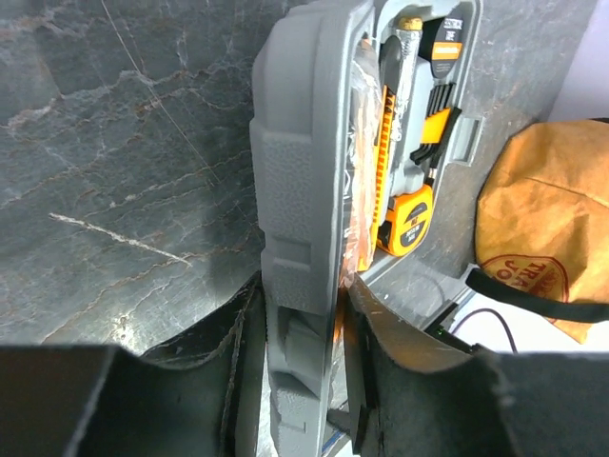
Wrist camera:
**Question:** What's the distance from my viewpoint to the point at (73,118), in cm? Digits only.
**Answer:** 12.2

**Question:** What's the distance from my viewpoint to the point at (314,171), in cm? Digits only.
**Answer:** 9.8

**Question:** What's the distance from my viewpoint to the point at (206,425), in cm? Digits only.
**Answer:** 5.8

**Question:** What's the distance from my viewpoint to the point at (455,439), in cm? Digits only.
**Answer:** 3.7

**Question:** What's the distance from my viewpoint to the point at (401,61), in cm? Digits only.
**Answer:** 19.4

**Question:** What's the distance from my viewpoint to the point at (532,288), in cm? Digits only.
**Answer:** 59.7

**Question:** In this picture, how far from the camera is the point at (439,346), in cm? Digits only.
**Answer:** 7.3

